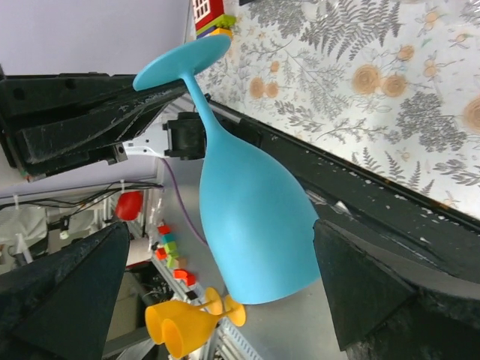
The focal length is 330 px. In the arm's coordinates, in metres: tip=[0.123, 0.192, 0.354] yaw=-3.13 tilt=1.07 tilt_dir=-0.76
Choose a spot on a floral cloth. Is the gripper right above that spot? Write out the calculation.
Floral cloth: pixel (393, 80)
Where the gripper would land: (477, 158)
Gap right in the image: about -0.101 m
Gap up in the image: about 0.089 m
Image right, in the arm's axes = (cos(yaw), sin(yaw)) = (cos(-3.13), sin(-3.13)) = (-1.000, -0.012)
Image up, in the arm's axes = (-sin(yaw), cos(yaw)) = (0.012, -1.000)
Move = gap right * image right + gap up * image up = -0.101 * (-1.000, -0.012) + 0.089 * (0.012, -1.000) = (0.102, -0.088) m
Target = tip + move = (0.123, 0.192) + (0.102, -0.088) = (0.225, 0.104) m
Length of the move = sqrt(0.102^2 + (-0.088)^2) = 0.135 m
Lined up (within 0.02 m)? 0.135 >= 0.02, so no
